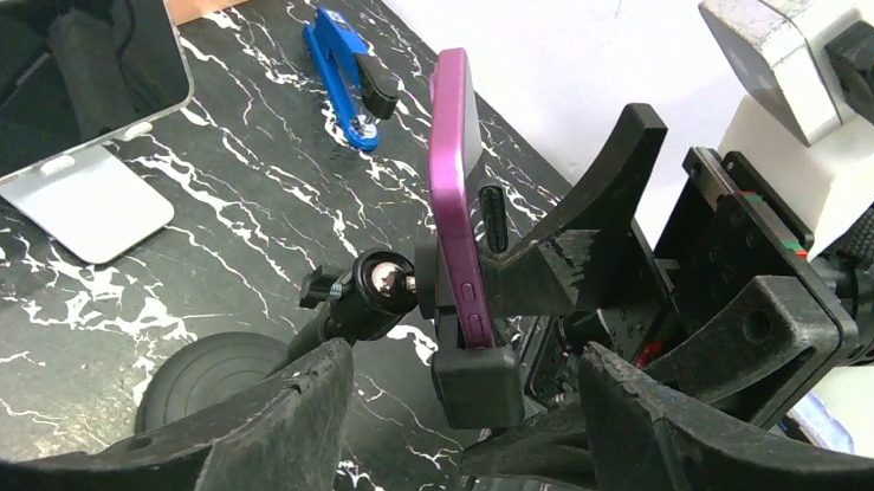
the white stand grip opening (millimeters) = 73
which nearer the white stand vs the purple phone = purple phone
